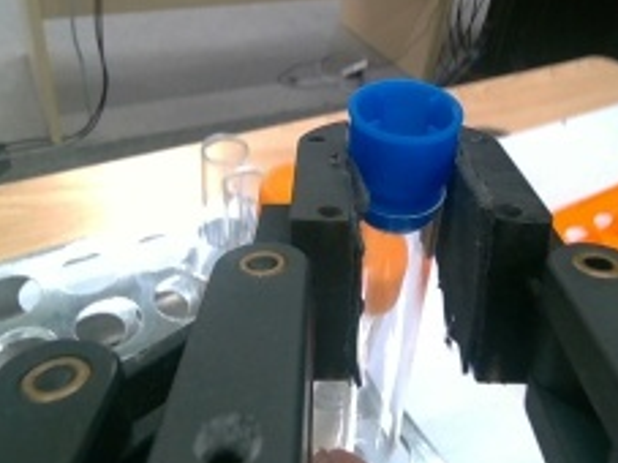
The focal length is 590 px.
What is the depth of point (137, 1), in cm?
142.3
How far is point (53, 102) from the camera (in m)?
1.48
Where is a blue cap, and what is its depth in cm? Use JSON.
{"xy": [407, 115], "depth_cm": 11.3}
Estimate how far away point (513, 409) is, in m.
0.25
